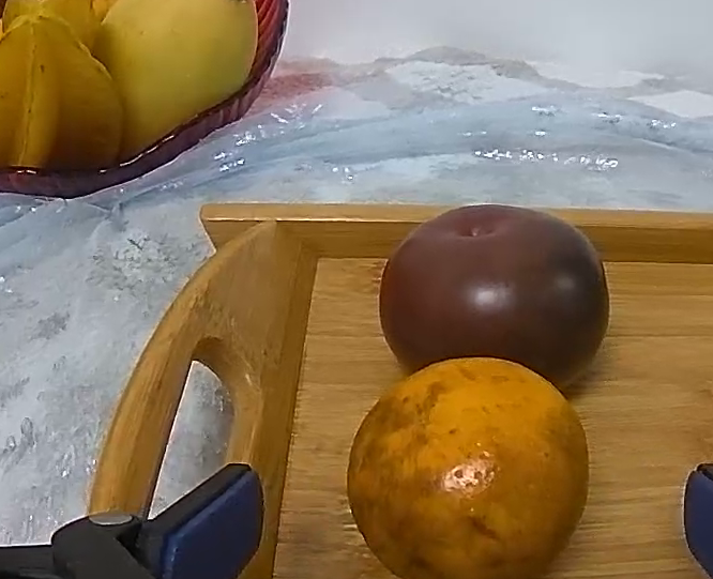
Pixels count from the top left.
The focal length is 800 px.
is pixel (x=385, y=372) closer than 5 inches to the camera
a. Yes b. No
b
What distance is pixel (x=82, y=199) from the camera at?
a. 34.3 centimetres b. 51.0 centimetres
a
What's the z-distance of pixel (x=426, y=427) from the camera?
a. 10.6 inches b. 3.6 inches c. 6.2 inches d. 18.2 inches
c
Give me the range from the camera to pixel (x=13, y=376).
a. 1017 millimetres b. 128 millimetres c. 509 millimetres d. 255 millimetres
d
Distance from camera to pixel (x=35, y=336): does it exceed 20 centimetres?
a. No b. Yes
b
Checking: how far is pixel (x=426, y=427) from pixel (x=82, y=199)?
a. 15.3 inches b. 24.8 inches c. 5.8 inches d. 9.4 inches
d
